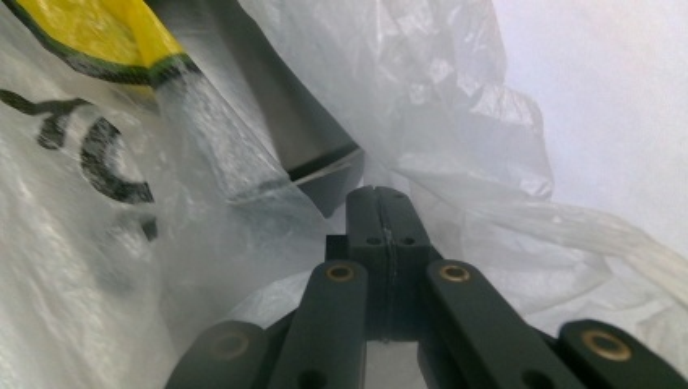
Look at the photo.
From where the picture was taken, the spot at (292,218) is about 129 millimetres away.
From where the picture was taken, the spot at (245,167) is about 125 millimetres away.
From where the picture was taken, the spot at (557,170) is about 179 millimetres away.
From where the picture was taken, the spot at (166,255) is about 112 millimetres away.
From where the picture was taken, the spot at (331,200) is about 148 millimetres away.
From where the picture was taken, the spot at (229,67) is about 162 millimetres away.
